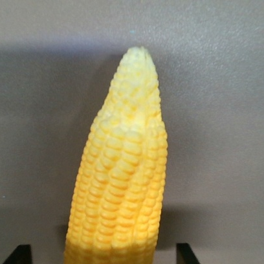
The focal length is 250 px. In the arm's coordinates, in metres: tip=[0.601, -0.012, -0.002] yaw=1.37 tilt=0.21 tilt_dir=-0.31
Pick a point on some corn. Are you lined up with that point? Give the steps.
Corn: pixel (119, 181)
Where the gripper would land: (104, 247)
Gap right in the image ≈ 0.011 m
Gap up in the image ≈ 0.067 m
Image right, in the arm's axes = (cos(yaw), sin(yaw)) = (cos(1.37), sin(1.37)) = (0.199, 0.980)
Image up, in the arm's axes = (-sin(yaw), cos(yaw)) = (-0.980, 0.199)
Move = gap right × image right + gap up × image up = 0.011 × (0.199, 0.980) + 0.067 × (-0.980, 0.199) = (-0.063, 0.024) m
New position = tip + move = (0.601, -0.012) + (-0.063, 0.024) = (0.538, 0.012) m
Distance to move = √((-0.063)² + 0.024²) = 0.067 m
Lined up (within 0.02 m)? 0.067 ≥ 0.02, so no
